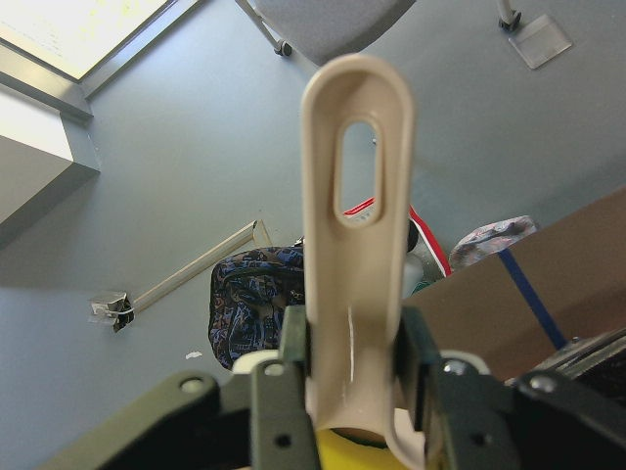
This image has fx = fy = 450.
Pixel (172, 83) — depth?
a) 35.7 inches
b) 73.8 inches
b) 73.8 inches
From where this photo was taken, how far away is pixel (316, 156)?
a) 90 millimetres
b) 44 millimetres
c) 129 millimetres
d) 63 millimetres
c) 129 millimetres
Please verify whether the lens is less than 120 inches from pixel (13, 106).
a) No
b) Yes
b) Yes
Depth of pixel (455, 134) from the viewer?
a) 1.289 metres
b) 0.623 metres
a) 1.289 metres
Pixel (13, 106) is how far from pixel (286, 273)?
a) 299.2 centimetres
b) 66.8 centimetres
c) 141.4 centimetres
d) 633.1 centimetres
c) 141.4 centimetres
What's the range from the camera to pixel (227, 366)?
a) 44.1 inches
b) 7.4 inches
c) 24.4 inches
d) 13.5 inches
a) 44.1 inches
